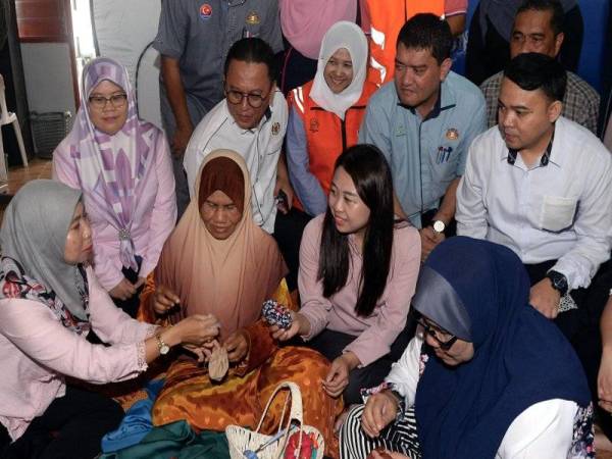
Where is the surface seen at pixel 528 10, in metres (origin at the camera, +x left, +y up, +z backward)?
(-1.01, 0.99, -3.15)

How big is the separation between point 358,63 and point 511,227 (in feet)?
3.73

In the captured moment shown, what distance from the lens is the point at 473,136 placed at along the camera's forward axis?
10.4 feet

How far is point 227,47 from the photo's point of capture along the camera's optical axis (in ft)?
11.8

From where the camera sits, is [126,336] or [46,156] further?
[46,156]

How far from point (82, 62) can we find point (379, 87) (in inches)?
123

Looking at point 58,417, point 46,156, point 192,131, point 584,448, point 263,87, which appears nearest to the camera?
point 584,448

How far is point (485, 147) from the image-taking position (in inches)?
110

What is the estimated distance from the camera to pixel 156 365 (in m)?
2.82

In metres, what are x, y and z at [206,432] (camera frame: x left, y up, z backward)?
(0.35, -0.72, -2.46)

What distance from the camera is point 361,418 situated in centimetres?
218

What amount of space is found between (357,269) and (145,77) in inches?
85.6

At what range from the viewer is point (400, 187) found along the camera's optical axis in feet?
10.9

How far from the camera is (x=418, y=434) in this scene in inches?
82.5

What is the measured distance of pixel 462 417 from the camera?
1.88 metres

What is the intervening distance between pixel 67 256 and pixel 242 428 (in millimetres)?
783

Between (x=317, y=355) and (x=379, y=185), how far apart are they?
0.68 meters

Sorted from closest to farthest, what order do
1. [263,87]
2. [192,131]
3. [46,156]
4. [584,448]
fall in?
1. [584,448]
2. [263,87]
3. [192,131]
4. [46,156]

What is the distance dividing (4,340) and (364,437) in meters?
1.18

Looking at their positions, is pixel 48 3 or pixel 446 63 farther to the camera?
pixel 48 3

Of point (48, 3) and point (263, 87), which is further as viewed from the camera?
point (48, 3)

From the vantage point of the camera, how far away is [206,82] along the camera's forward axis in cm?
369

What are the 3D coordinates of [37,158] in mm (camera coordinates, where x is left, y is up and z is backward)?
(2599, 685, -6695)
